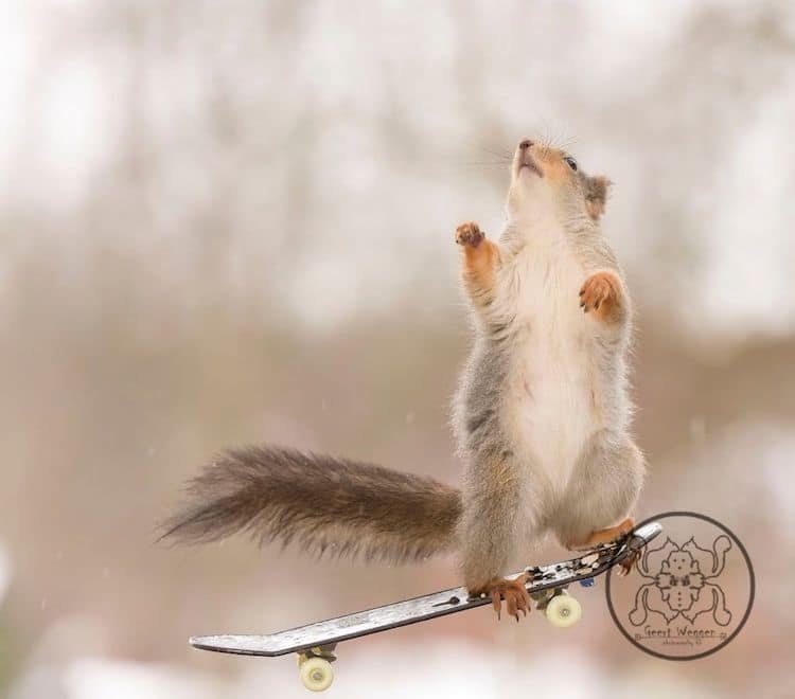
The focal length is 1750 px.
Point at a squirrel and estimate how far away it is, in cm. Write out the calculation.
Location: (498, 414)
Edges: (320, 554), (621, 274)
Apparent span = √((621 - 320)² + (554 - 274)²) = 411 px
Physical span ≈ 21.6 cm
Depth = focal length · physical span / apparent span = 1750 · 21.6 / 411 = 92.0 cm
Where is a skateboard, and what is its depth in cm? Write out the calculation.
Location: (431, 608)
Edges: (193, 646), (660, 529)
Apparent span = √((660 - 193)² + (646 - 529)²) = 481 px
Physical span ≈ 25.4 cm
Depth = focal length · physical span / apparent span = 1750 · 25.4 / 481 = 92.4 cm
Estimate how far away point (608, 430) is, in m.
0.917
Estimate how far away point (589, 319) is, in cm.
90.1
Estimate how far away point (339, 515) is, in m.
0.981
